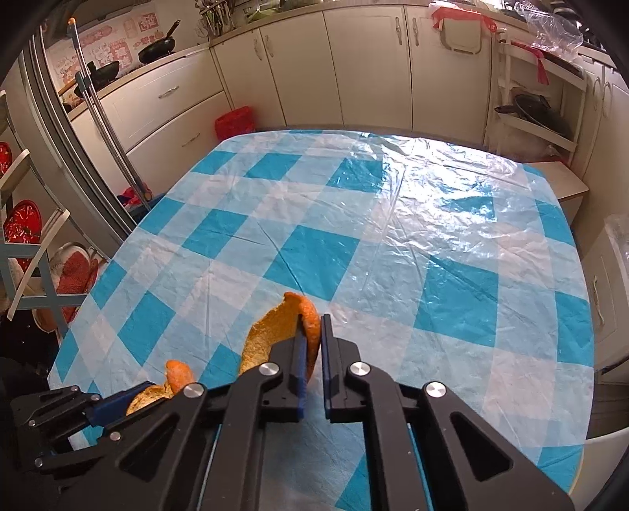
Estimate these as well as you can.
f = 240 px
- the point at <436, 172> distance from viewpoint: 0.213 m
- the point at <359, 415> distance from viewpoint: 0.066 m
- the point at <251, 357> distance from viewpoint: 0.126 m
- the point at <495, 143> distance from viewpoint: 0.679 m
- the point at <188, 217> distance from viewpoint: 0.248 m
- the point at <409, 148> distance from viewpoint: 0.246 m
